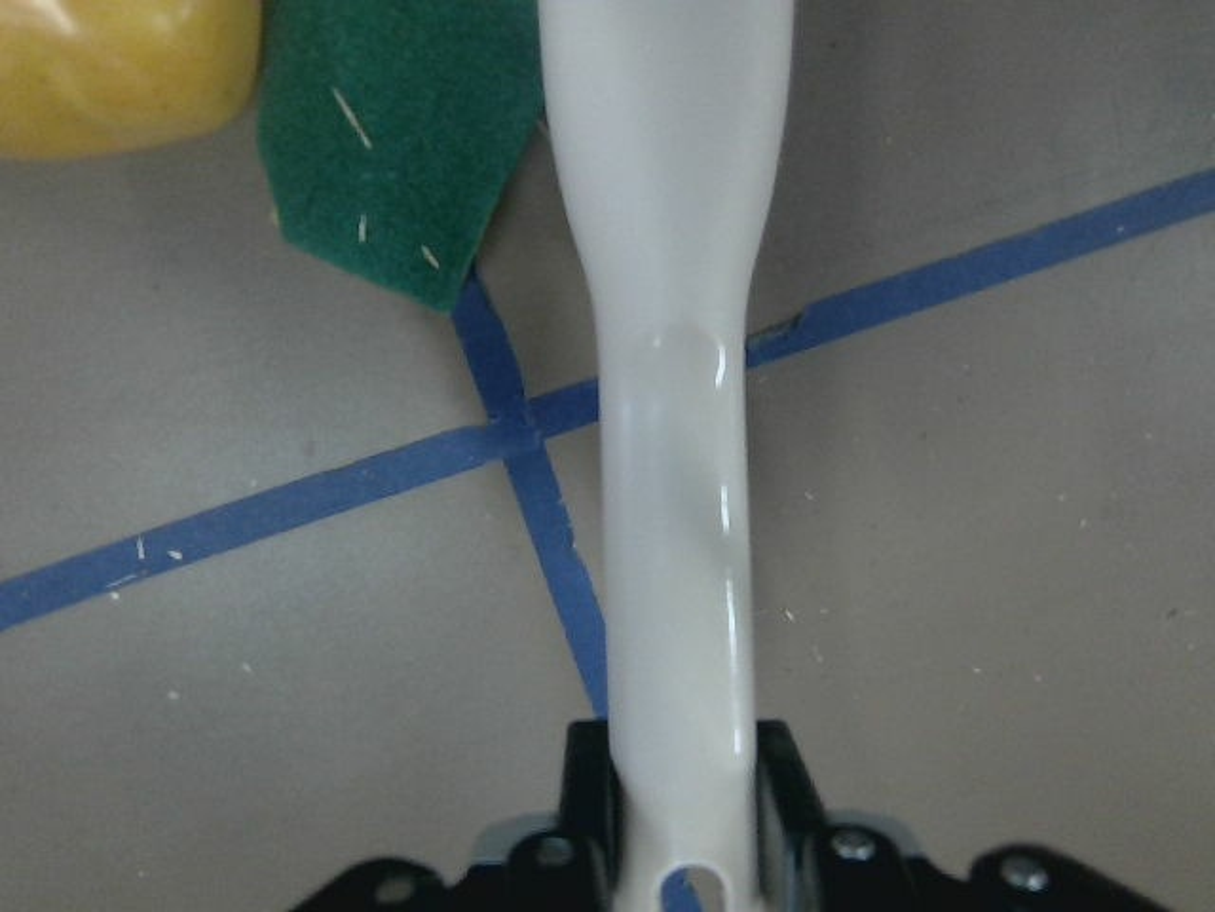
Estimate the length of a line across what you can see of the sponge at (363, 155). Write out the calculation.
Physical size ~ 4.9 cm
Edges: (262, 155), (519, 155)
Apparent size = 519 - 262 = 257 px
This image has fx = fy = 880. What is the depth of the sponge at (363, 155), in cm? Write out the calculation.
Distance = focal length * physical size / apparent size = 880 * 4.9 / 257 = 16.8 cm
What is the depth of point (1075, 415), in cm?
21.7
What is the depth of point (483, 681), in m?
0.210
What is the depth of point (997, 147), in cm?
19.5
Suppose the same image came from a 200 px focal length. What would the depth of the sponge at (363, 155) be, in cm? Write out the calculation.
Distance = focal length * physical size / apparent size = 200 * 4.9 / 257 = 3.8 cm
